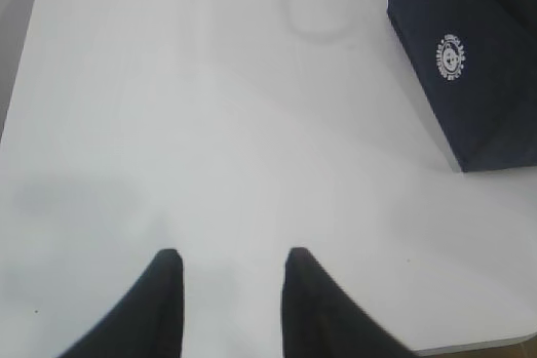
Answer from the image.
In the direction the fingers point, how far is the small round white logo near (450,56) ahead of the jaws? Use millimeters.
290
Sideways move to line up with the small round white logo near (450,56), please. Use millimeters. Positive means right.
169
